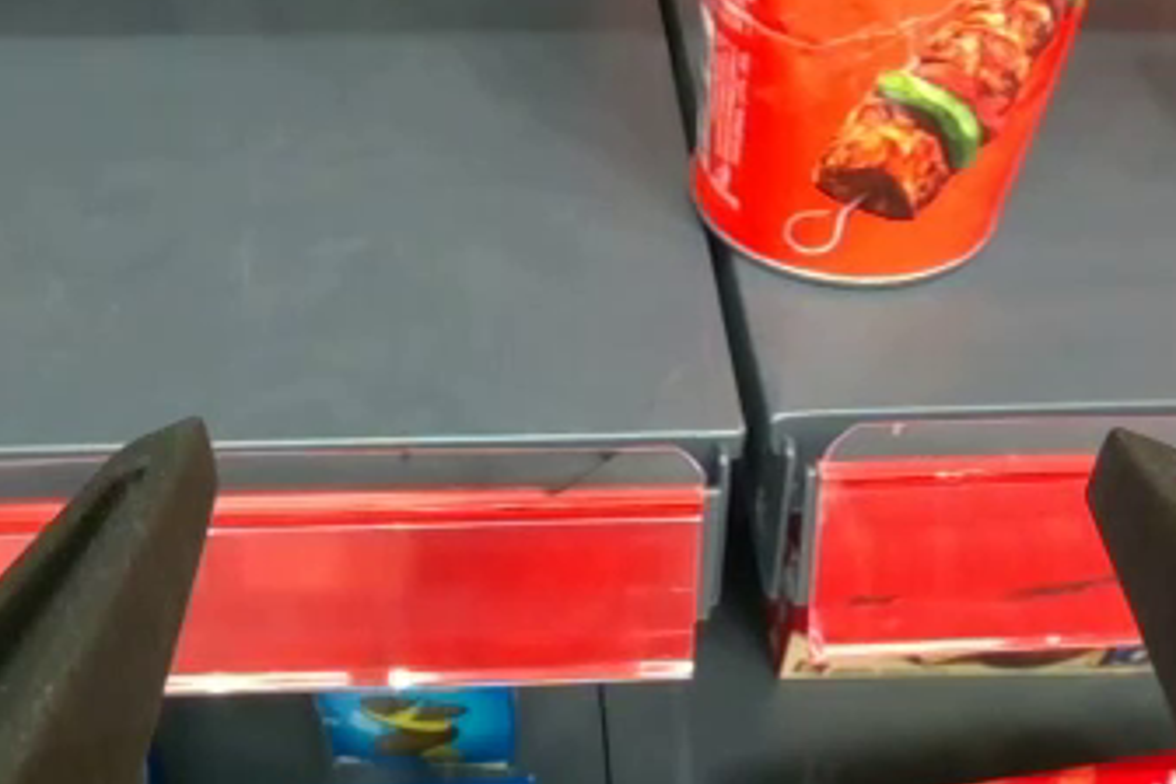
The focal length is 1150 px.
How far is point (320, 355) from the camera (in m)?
0.22
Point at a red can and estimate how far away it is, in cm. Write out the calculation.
Position in the image: (887, 43)
Opposite edges: (705, 75), (1058, 75)
Size in the image = 1058 - 705 = 353 px
True size ~ 6.4 cm
Distance = focal length * true size / size in the image = 1150 * 6.4 / 353 = 20.8 cm
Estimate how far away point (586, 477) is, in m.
0.20
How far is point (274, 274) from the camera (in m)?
0.23
